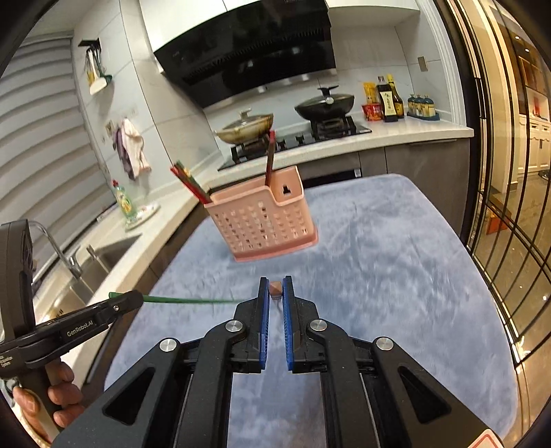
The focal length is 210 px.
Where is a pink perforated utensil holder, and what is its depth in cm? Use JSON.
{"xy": [261, 221], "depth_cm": 39.4}
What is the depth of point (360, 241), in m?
0.379
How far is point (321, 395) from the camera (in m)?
0.188
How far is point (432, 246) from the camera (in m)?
0.298
